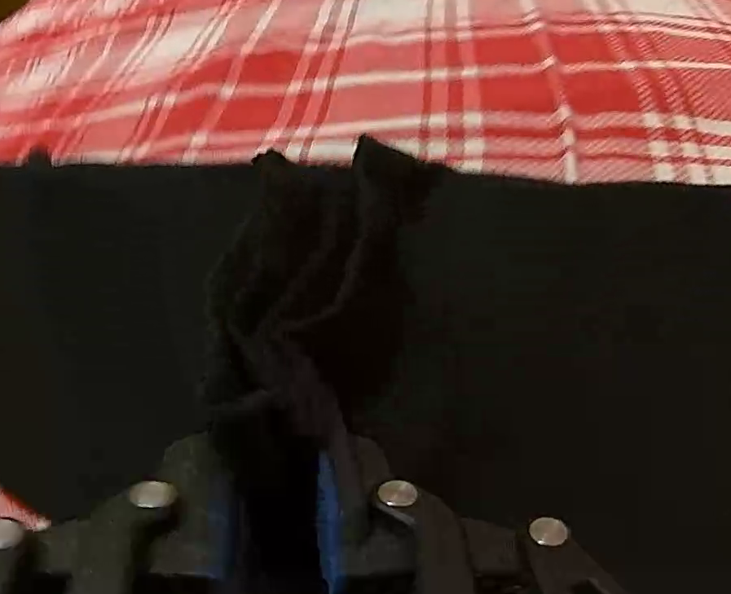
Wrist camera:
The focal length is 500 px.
Of point x=261, y=0 and point x=99, y=275, the one with the larger depth is point x=261, y=0.
Measured from the camera, the closer of point x=548, y=566 and point x=46, y=46 is point x=548, y=566.
Straight-line distance, point x=99, y=275 to point x=107, y=239: 1.7 centimeters.
Point x=107, y=239 is at a depth of 18.7 centimeters.
In terms of distance to the camera, between point x=80, y=352 and point x=232, y=77 the larger belongs to point x=232, y=77.
The actual distance between point x=232, y=77 and point x=46, y=46 is close to 33.0 centimeters.
The vector from point x=80, y=352 to point x=548, y=566 has a length of 16.8 centimeters.
